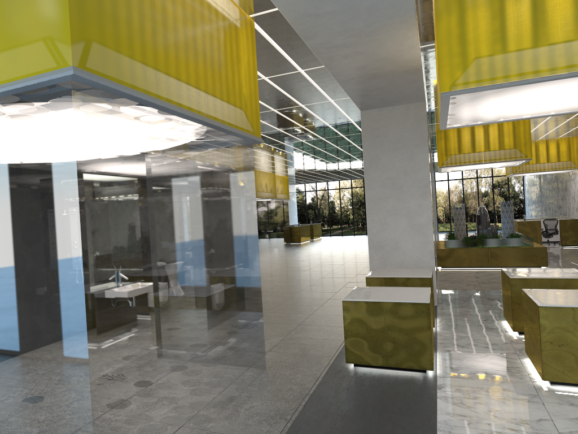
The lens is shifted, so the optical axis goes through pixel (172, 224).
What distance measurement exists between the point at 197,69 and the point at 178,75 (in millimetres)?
581

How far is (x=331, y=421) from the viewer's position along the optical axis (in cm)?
602

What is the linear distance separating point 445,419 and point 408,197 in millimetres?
8212

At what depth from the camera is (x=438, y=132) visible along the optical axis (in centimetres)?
1936

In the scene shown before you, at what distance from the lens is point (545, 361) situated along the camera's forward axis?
6.69 m

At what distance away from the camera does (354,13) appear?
6.75 meters

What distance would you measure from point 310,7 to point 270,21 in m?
1.82

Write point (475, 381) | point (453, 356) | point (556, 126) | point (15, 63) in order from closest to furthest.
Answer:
1. point (15, 63)
2. point (475, 381)
3. point (453, 356)
4. point (556, 126)

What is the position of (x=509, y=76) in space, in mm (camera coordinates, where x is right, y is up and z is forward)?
(4414, 1927, 6290)

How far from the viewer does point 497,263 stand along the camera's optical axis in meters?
18.8

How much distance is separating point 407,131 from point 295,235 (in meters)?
30.5

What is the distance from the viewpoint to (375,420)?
5.98m

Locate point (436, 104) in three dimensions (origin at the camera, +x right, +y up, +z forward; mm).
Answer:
(8613, 3887, 15685)

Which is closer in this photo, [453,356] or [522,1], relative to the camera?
[522,1]

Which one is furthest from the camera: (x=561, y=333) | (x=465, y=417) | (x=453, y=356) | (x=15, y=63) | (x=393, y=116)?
(x=393, y=116)

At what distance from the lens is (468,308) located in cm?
1212

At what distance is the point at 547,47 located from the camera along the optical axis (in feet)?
20.0

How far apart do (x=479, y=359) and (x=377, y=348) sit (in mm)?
1903

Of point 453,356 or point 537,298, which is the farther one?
point 453,356

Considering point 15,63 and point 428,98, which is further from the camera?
point 428,98

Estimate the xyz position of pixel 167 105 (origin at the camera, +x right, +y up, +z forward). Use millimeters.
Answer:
(-40, 1303, 5307)

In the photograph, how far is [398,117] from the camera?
1294 centimetres

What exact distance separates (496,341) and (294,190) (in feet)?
148
